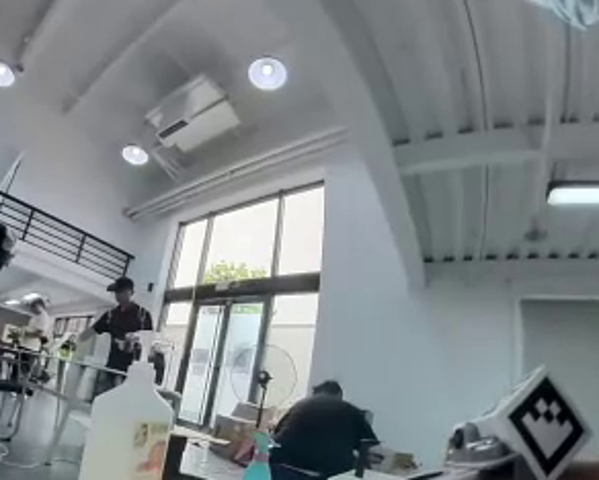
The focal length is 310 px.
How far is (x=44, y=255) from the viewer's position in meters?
4.672

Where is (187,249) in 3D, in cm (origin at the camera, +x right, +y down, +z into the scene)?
(-229.5, 12.0, 643.9)

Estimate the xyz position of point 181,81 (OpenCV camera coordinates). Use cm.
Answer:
(-185.4, -299.2, 548.9)

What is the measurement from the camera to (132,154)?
5.587 m

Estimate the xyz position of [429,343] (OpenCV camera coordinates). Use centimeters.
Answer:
(151.2, 105.2, 357.4)

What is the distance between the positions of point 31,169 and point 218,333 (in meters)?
5.121

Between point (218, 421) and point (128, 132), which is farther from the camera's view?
point (128, 132)

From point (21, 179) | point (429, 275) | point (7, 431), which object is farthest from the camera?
point (21, 179)

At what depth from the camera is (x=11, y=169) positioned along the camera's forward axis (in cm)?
463.1

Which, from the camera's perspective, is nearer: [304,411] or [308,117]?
[304,411]

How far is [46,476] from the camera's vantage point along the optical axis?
3.166ft

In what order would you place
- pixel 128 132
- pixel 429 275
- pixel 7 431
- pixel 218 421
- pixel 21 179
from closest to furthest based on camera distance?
1. pixel 7 431
2. pixel 218 421
3. pixel 429 275
4. pixel 21 179
5. pixel 128 132

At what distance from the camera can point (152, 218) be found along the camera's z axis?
7026mm

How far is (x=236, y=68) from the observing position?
5.163 meters

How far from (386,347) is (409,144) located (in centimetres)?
228.3

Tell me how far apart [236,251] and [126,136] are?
3.577m

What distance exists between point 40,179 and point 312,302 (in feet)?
19.068

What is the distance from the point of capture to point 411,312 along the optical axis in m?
3.831

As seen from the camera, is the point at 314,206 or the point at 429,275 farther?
the point at 314,206

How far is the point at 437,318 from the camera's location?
3677mm

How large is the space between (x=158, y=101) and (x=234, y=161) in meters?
1.871

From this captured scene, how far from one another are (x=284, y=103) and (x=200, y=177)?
2.040m

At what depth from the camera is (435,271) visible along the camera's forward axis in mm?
3951
